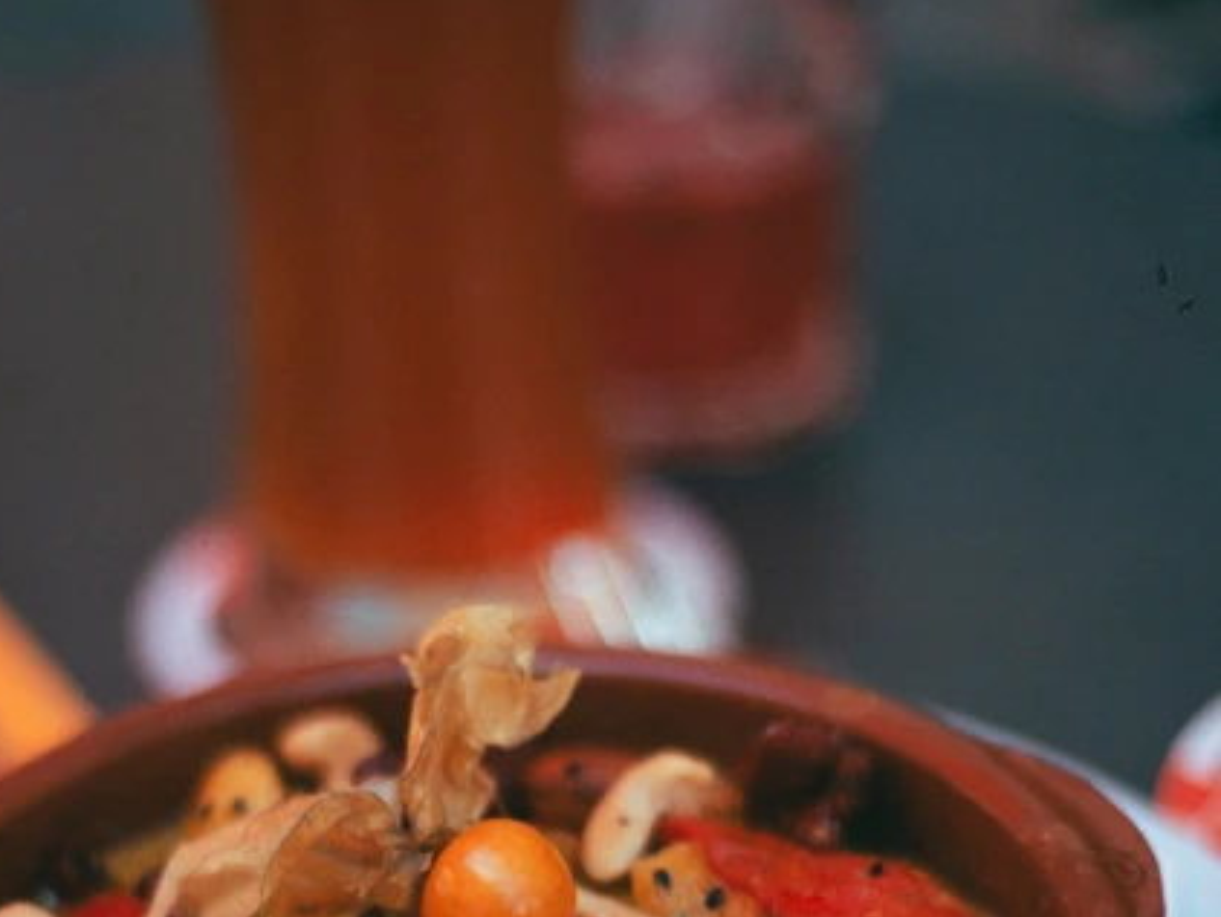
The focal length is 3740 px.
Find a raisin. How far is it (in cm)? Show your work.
Location: (808, 782)
Edges: (753, 744), (860, 817)
Size in the image = sqrt((860 - 753)^2 + (817 - 744)^2) = 130 px
Real size ≈ 1.7 cm
Distance = focal length * real size / size in the image = 3740 * 1.7 / 130 = 48.9 cm
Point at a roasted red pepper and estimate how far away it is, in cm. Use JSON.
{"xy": [852, 906], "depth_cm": 47.0}
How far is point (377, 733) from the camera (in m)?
0.520
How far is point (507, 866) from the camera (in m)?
0.457
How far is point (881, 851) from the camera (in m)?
0.493
